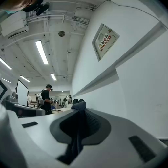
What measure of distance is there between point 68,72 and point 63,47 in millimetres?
1928

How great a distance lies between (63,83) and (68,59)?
9.732 ft

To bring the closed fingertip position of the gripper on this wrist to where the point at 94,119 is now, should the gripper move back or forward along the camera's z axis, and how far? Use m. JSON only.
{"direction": "back", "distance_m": 0.037}

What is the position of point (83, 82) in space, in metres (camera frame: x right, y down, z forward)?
(-0.025, -0.056, 1.536)

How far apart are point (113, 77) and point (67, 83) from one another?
462.9 centimetres

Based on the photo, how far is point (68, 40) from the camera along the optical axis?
1575mm

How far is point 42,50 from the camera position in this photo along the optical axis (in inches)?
50.75

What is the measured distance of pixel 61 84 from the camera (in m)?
4.657

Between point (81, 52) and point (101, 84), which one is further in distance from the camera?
point (81, 52)

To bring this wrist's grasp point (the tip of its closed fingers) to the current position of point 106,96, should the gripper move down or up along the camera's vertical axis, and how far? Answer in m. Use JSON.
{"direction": "down", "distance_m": 0.162}

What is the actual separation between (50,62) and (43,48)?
1496mm

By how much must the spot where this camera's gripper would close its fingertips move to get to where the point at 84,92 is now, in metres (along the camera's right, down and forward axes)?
(0.044, 0.273, 1.798)

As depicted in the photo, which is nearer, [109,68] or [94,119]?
[94,119]

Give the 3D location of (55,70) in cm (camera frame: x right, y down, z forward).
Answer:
(-223.3, -100.3, 341.0)

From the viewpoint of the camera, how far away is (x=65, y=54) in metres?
2.233

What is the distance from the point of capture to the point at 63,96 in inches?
175.68

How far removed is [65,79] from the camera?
4.589 metres

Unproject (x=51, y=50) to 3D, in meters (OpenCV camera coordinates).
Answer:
(-1.488, -1.568, 1.749)

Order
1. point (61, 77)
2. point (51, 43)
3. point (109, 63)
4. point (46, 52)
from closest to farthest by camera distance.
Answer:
point (109, 63), point (51, 43), point (46, 52), point (61, 77)

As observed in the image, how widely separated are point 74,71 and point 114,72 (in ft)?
9.194

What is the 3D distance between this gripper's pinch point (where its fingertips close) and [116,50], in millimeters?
630

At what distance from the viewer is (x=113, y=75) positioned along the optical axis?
26.88 inches

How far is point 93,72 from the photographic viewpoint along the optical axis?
91.6 centimetres

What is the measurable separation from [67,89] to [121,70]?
15.195 feet

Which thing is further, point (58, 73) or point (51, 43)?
point (58, 73)

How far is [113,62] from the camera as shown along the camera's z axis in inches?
19.25

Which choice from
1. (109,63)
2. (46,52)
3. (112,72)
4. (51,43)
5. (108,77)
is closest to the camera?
(109,63)
